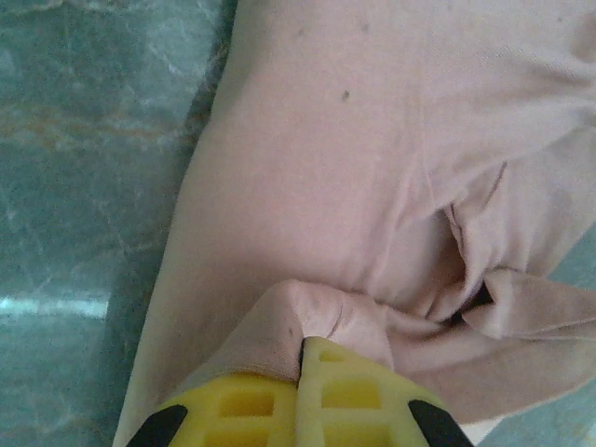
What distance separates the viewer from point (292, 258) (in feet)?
0.408

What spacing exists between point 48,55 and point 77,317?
0.075 m

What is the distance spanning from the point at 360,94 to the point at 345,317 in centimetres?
7.3

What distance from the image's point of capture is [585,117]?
149 millimetres

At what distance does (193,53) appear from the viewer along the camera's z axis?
0.323 feet

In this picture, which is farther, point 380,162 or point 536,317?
point 536,317

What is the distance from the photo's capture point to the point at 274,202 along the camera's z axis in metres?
0.113

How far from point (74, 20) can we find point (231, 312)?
0.281 ft

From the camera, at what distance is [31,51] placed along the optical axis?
0.272 ft

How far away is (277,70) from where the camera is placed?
0.097 meters

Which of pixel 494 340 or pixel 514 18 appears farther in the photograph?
pixel 494 340

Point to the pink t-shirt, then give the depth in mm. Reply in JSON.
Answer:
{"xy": [326, 140], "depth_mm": 113}

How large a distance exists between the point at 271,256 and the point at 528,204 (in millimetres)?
131

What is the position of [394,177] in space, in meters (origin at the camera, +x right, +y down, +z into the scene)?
(0.036, -0.017, 0.130)

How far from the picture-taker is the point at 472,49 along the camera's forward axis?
0.121m

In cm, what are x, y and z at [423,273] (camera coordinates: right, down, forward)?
(5.7, 2.2, 16.1)

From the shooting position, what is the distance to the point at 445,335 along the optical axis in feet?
0.561

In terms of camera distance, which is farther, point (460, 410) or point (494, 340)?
point (494, 340)
